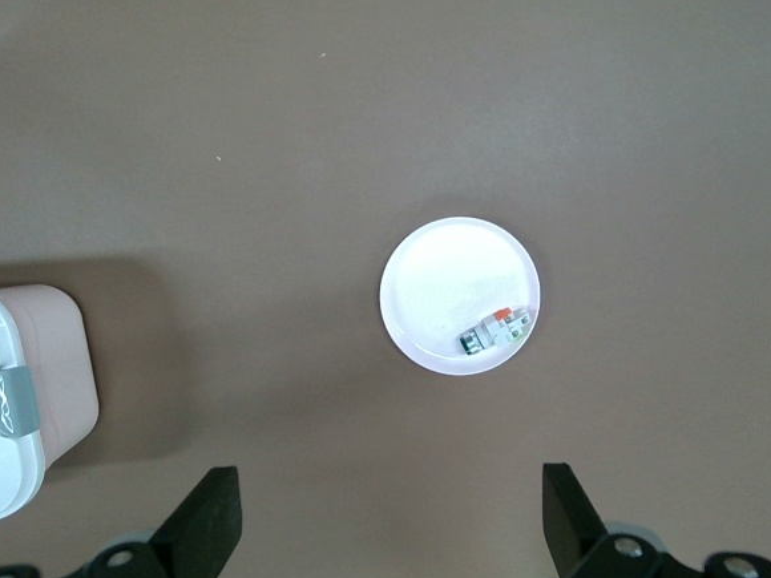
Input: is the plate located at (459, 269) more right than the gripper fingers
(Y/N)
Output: Y
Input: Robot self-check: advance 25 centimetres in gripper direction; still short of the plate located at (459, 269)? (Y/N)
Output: Y
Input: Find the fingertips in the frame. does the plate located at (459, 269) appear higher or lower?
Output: higher
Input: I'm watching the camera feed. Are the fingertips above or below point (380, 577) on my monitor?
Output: above
